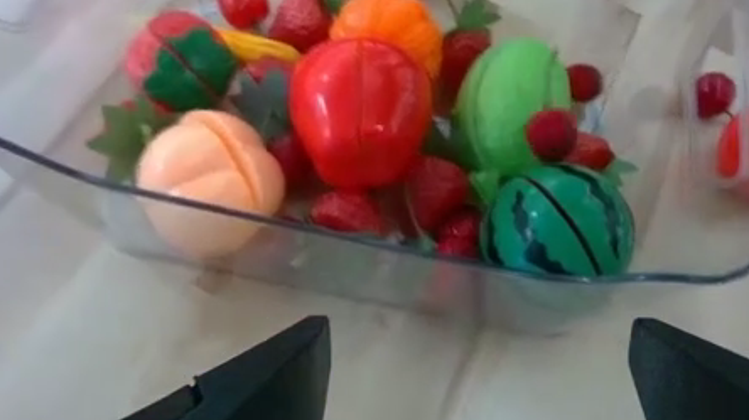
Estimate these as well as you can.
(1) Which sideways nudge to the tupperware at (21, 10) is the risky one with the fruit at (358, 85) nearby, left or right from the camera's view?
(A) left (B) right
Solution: B
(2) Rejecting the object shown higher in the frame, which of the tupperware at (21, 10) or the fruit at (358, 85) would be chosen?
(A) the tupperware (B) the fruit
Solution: B
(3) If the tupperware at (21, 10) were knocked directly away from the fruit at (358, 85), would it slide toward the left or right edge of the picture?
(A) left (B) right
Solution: A
